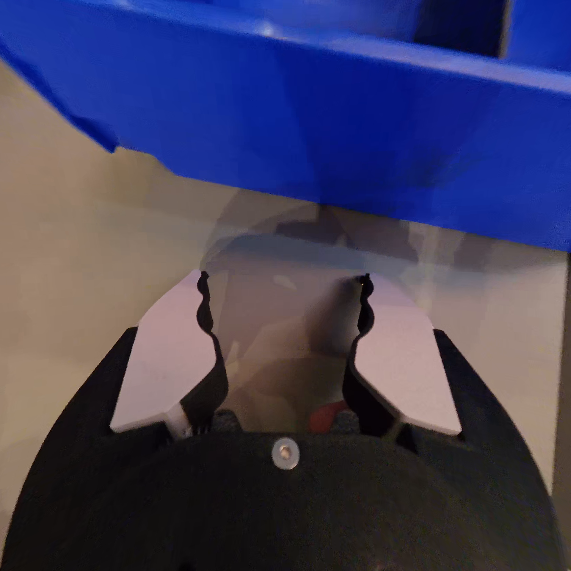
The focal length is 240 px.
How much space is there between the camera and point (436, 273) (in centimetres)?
14.7

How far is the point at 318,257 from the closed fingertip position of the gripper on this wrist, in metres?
0.022

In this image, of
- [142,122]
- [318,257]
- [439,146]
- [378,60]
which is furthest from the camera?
[318,257]

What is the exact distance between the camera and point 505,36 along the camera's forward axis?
0.072m

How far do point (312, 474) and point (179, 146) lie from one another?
12.5cm

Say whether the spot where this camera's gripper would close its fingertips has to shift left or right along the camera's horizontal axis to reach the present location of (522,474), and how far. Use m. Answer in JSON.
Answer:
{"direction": "right", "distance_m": 0.050}

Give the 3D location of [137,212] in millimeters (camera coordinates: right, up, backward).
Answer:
(-90, 45, -146)

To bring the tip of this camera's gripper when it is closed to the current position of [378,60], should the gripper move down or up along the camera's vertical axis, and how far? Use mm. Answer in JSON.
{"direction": "up", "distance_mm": 36}

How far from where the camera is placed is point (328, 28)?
0.154 m

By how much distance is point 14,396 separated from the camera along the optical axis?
137 mm

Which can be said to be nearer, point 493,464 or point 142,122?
point 493,464

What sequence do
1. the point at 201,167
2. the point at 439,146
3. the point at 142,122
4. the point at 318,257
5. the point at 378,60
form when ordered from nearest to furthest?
the point at 378,60 → the point at 439,146 → the point at 142,122 → the point at 201,167 → the point at 318,257

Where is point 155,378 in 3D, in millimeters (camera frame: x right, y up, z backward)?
(-38, -27, -69)

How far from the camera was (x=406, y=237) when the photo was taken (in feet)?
0.486

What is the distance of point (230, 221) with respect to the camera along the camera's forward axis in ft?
0.482

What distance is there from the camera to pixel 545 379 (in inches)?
5.64

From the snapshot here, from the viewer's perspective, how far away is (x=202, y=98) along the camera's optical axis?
69mm

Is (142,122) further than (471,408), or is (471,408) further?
(142,122)

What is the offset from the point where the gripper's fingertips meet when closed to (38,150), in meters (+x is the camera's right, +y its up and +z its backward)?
(-0.152, 0.075, -0.002)

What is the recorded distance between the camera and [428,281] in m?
0.147

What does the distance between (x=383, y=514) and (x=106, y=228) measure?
178mm

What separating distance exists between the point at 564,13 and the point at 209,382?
30.1 centimetres

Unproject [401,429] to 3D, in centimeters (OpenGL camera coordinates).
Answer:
(3.0, -3.7, -6.2)

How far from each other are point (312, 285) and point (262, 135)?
0.085 m

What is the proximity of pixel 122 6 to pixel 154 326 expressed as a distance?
81 millimetres

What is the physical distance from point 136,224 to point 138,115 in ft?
0.246
